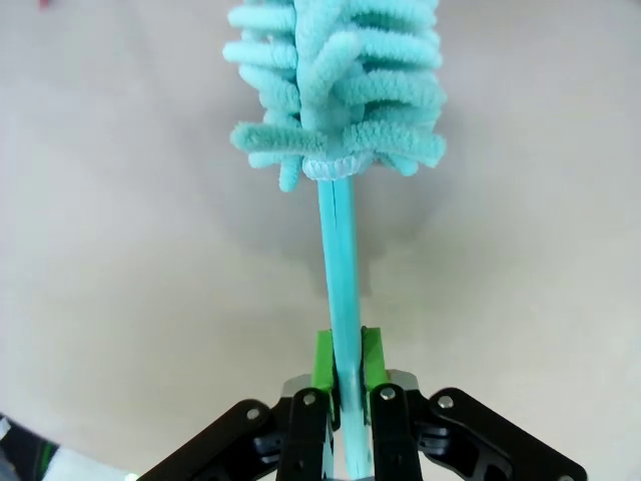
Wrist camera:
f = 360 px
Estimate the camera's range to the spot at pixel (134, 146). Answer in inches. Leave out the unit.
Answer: 6.4
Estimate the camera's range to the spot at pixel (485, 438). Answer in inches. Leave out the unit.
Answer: 3.2
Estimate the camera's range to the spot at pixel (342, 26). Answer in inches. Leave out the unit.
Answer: 4.2
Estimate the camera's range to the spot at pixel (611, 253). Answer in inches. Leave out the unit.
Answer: 6.4
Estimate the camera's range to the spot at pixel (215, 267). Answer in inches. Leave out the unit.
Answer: 7.1
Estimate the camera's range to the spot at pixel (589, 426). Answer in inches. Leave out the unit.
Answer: 8.0
